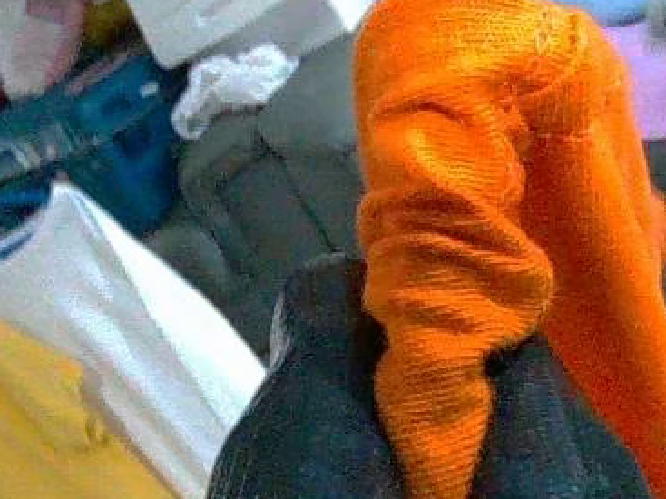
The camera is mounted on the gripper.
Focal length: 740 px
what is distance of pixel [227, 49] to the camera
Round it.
approx. 131cm
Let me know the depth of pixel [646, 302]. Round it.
approx. 9cm
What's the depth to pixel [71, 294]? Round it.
approx. 86cm
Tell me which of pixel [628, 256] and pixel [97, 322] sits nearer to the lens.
pixel [628, 256]
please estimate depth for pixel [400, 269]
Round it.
approx. 7cm
